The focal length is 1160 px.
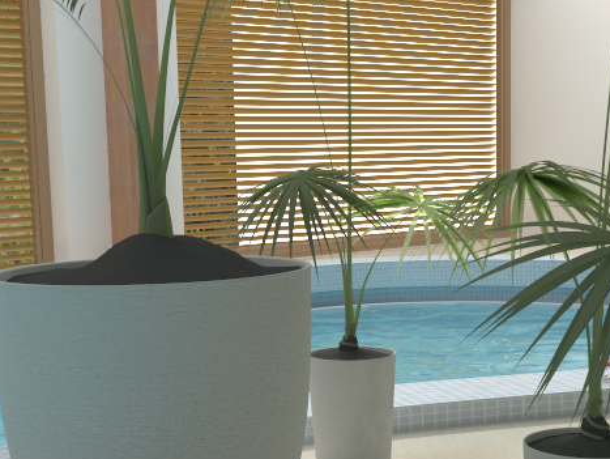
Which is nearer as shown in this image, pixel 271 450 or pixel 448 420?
pixel 271 450

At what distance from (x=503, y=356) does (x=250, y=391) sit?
4.51m

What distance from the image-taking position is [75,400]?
210cm

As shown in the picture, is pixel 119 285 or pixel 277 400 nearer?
pixel 119 285

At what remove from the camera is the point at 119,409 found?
2.08 metres

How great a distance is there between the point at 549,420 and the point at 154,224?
6.16ft

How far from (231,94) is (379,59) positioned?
71.1 inches

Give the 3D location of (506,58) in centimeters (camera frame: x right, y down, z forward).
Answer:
(206, -174, 1212)

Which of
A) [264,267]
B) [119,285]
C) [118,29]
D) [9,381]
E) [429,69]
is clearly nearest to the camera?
[119,285]

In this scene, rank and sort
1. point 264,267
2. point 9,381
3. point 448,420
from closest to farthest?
point 9,381, point 264,267, point 448,420

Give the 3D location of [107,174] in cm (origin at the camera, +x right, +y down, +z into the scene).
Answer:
(-149, -41, 883)

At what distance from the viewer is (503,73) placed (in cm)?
1211

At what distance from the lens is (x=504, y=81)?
477 inches

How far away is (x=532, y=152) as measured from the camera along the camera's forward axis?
12002 millimetres

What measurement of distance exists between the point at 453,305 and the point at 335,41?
3237 millimetres

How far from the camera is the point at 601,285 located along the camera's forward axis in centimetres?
173

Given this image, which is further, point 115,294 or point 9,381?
point 9,381

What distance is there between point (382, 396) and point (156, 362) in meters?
1.16

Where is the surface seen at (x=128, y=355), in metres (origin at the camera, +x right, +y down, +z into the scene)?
(-0.32, 0.23, 2.07)

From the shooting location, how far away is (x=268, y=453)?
2.21 metres

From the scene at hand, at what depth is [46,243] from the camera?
8745mm

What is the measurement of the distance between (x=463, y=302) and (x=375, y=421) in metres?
5.91

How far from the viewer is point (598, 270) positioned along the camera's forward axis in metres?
1.77
